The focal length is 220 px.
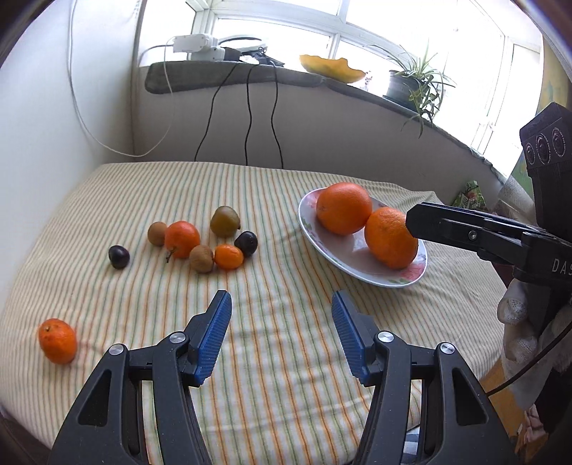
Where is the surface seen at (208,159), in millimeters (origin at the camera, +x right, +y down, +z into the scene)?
(-183, -194, 505)

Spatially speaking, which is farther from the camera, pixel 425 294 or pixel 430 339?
pixel 425 294

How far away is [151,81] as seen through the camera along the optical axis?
348 millimetres

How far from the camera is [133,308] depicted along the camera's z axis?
15.3 cm

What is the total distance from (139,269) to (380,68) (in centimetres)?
153.1

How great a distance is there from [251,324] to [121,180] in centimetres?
31.6

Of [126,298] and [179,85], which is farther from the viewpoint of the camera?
[179,85]

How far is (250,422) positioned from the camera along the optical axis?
11.0 centimetres

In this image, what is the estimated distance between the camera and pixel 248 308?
0.596 ft

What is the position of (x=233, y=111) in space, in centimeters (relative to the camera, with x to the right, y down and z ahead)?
(-11.1, -28.7, 43.7)

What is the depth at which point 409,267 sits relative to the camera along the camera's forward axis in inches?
9.00

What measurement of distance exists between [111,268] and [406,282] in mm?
306

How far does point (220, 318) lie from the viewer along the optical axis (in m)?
0.099

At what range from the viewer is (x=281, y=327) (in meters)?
0.174

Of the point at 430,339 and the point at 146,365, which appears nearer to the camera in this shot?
the point at 146,365

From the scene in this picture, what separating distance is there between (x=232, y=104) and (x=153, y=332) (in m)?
0.472

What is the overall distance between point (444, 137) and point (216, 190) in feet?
2.449

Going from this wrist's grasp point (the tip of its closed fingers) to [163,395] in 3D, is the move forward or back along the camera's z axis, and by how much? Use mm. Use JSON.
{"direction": "back", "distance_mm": 83}

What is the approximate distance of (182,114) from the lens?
42.2 centimetres

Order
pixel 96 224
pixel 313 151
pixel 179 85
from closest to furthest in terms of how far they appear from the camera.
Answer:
pixel 96 224 < pixel 179 85 < pixel 313 151

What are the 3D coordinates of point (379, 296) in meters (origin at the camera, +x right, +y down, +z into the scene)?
(0.106, 0.065, 0.215)

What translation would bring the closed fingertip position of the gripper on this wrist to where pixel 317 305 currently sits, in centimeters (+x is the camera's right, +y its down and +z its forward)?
(3.4, 2.9, 6.6)

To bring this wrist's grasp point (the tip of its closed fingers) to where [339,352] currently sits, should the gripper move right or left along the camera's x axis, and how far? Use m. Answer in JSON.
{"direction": "right", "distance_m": 0.049}

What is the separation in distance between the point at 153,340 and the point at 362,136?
0.625m

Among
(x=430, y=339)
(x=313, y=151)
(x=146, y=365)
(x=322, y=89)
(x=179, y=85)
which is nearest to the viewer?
(x=146, y=365)

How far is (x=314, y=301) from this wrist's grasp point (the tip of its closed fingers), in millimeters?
80

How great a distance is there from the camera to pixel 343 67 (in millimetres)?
395
